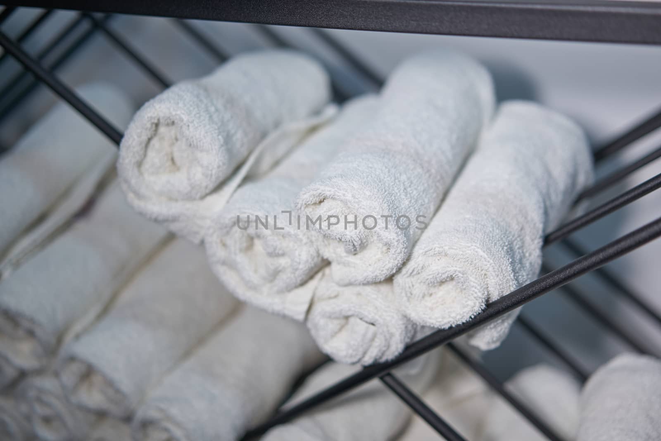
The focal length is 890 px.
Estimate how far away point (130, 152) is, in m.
0.633
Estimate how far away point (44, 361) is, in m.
0.765
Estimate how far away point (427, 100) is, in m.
0.688
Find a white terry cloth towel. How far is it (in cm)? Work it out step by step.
Position in the image: (495, 220)
Edge pixels: (429, 325), (562, 115)
Apparent size = √((562 - 429)² + (325 - 115)²) = 249 px
Actual size ≈ 17.5 cm
Depth = focal length × actual size / apparent size = 890 × 17.5 / 249 = 62.6 cm
